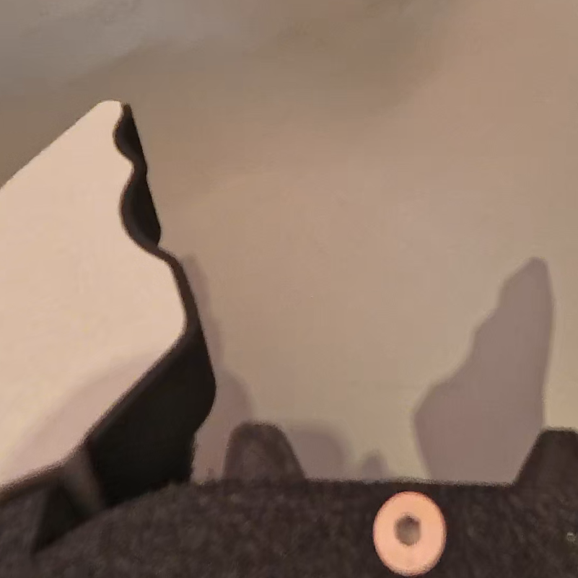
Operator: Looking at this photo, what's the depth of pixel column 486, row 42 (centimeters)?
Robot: 25.9 cm or so.
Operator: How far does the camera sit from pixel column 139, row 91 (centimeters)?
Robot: 29.3 cm or so.
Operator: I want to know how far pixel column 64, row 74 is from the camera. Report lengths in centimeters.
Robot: 30.5 cm from the camera.
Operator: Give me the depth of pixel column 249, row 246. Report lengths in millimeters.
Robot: 254 mm, roughly.
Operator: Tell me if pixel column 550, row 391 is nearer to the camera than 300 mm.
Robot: Yes.
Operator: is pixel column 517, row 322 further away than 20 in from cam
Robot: No.
